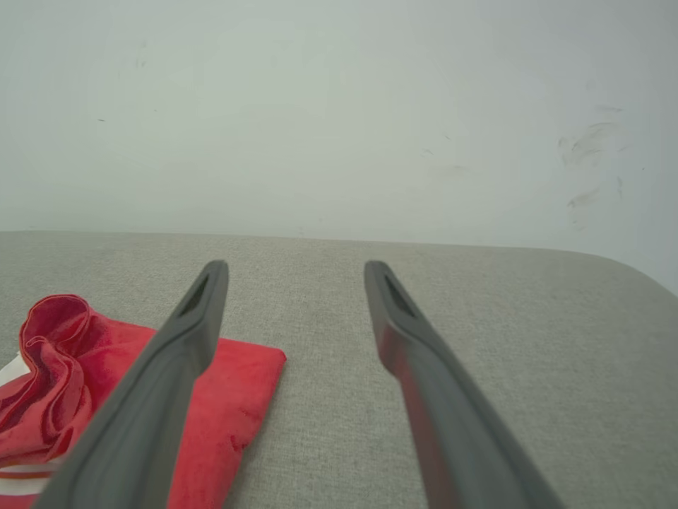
What's the camera depth reading for the spot at pixel (248, 196), in inches? Number only.
25.5
Where along the depth axis is the garment seen at (76, 396), counting from the camera, in inches? Number only.
7.4
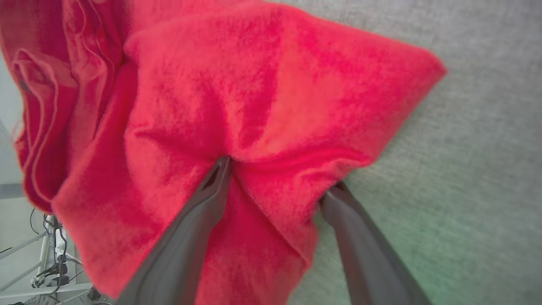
What's the camera depth reading for the spot at pixel (446, 248), in inches? Number only.
2.8
Where along the depth axis is the spot at pixel (378, 20), counting from the camera, in inches? Number only.
3.0
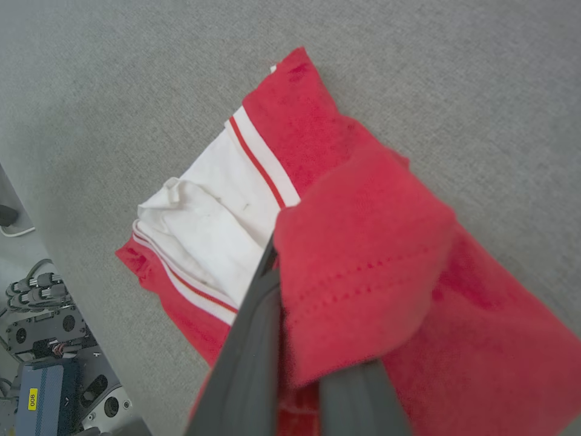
What's the camera depth reading for the spot at pixel (304, 158), in inches? Number only.
6.6
Where along the depth axis is the spot at pixel (22, 403), counting from the camera, in inches? Number only.
17.8
